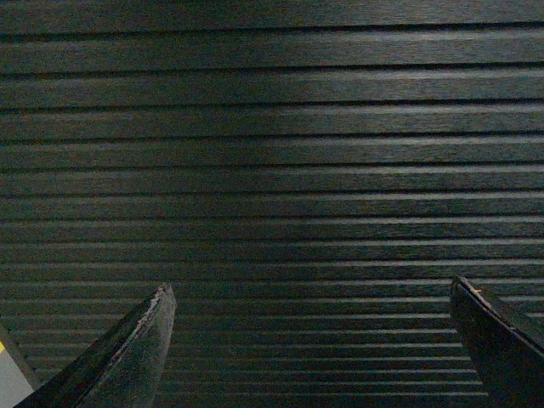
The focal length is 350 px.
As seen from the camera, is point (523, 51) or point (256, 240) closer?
point (523, 51)

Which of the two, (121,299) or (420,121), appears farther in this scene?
(121,299)

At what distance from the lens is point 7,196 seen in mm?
276

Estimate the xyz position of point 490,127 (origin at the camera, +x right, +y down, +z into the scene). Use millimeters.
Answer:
(147, -59, 239)

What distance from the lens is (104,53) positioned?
8.67 inches

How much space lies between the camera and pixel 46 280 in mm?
317

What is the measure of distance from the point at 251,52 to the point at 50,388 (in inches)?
8.10

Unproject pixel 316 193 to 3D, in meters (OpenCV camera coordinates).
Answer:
(0.029, -0.015, 0.270)

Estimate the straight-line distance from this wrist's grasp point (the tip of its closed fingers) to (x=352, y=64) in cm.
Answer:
17.3

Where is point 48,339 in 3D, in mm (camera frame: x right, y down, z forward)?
(-238, 132, 352)

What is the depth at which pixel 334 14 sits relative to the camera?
0.682 feet

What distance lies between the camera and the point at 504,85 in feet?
0.746

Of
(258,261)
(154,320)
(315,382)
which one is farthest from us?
(315,382)

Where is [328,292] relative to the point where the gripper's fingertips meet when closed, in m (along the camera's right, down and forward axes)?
(0.036, 0.052, 0.216)

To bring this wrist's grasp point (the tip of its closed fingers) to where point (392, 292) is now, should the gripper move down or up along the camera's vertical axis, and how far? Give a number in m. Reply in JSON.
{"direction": "down", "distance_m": 0.052}

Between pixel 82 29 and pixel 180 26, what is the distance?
0.062m

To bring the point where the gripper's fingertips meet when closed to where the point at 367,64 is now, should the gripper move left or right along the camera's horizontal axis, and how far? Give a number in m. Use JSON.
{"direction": "right", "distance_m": 0.048}

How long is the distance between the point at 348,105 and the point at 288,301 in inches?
7.22

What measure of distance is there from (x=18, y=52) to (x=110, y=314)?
9.09 inches

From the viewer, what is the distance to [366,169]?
25.8cm

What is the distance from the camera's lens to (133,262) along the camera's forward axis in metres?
0.302

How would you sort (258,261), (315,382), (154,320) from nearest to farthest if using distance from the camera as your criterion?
1. (154,320)
2. (258,261)
3. (315,382)

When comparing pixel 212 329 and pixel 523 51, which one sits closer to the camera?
pixel 523 51

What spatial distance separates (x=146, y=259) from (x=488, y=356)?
0.902ft

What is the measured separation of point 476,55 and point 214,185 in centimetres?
19.7

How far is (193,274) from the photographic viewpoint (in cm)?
30.6

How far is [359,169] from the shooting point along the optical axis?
10.15 inches
